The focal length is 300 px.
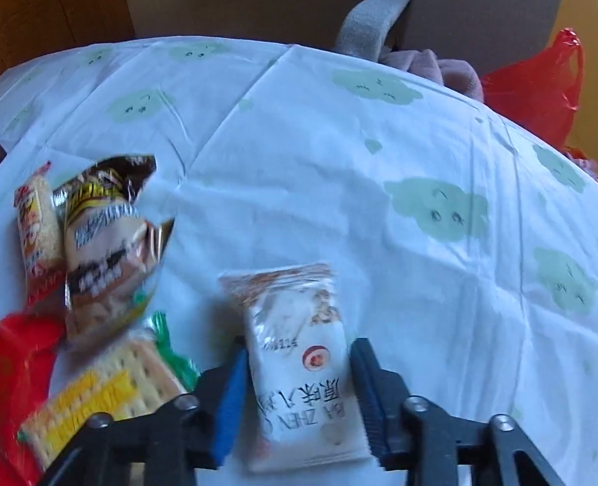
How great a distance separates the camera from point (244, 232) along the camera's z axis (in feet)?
0.485

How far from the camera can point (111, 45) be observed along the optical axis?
0.283 meters

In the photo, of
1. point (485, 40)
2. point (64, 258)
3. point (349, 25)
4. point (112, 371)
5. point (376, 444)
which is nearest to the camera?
point (376, 444)

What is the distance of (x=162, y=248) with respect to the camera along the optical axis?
0.118 m

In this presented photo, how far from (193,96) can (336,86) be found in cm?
11.1

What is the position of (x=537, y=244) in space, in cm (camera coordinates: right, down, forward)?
(15.3, -0.2, 14.9)

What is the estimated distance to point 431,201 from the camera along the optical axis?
0.160 m

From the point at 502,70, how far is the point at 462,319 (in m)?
0.524

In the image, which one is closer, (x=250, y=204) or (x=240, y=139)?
(x=250, y=204)

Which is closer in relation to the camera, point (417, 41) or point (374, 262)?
point (374, 262)

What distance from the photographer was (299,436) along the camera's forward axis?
0.092m

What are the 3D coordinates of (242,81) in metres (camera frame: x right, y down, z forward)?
(-0.045, -0.131, 0.214)

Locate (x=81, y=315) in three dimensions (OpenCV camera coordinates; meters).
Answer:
(-0.091, 0.028, 0.099)

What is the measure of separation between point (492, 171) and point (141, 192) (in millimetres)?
230

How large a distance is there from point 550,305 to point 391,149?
0.140 metres

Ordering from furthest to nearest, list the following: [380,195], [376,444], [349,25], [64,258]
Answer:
[349,25]
[380,195]
[64,258]
[376,444]

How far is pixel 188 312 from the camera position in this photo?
128mm

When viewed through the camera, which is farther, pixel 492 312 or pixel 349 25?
pixel 349 25

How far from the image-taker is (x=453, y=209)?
0.518ft

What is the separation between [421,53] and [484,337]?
0.478 meters

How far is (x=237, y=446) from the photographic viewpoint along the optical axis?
100 millimetres

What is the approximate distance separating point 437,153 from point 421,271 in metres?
0.091

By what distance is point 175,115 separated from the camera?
0.195m
